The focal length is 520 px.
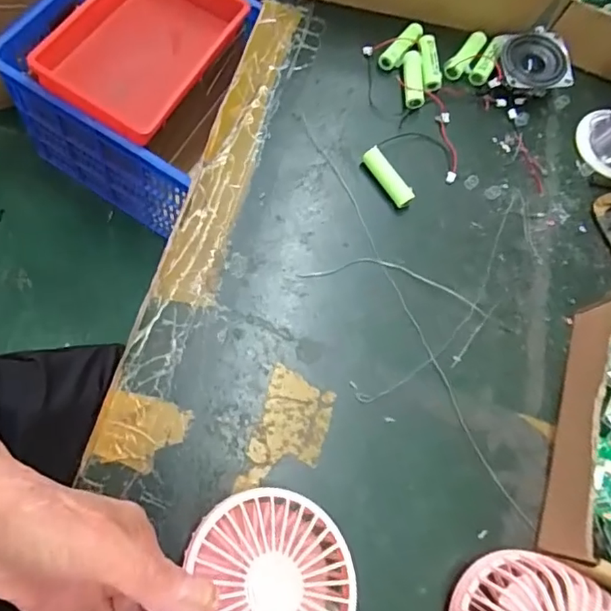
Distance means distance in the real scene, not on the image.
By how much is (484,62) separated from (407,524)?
35.7 centimetres

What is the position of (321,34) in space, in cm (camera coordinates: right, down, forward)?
(1.3, -24.0, 44.8)

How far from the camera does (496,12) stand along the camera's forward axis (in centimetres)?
44.0

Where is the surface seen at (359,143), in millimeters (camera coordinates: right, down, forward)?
(40, -129, 415)

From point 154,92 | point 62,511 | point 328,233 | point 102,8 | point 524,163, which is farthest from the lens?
point 154,92

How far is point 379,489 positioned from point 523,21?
387 millimetres

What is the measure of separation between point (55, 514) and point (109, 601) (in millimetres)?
78

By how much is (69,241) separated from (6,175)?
0.774 feet

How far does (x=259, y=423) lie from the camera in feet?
1.140

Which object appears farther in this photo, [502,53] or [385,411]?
[502,53]

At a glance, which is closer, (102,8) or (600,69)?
(600,69)

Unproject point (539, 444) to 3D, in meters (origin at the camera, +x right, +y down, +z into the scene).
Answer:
(0.145, 0.086, 0.376)

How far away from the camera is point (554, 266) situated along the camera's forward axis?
417mm

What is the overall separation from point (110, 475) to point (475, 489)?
0.748 ft

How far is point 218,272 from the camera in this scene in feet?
1.210

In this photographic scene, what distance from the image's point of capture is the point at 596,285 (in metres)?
0.418

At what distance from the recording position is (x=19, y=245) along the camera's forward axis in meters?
1.000

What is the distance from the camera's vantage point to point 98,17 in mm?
901

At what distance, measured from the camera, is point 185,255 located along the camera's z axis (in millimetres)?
366

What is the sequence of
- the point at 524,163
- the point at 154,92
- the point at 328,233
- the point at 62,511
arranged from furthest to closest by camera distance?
the point at 154,92 > the point at 524,163 > the point at 328,233 > the point at 62,511

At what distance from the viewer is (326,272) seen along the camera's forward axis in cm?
38.6

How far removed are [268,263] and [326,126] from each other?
129 millimetres

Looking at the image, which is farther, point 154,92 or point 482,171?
point 154,92
